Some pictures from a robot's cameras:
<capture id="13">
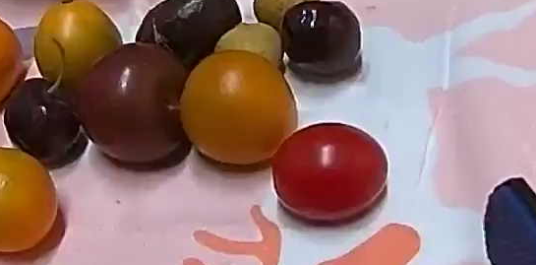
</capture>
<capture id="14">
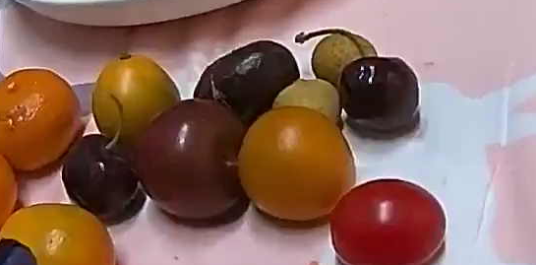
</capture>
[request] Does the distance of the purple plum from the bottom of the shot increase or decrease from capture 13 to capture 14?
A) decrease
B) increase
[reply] A
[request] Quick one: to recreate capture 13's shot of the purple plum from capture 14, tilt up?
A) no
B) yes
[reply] A
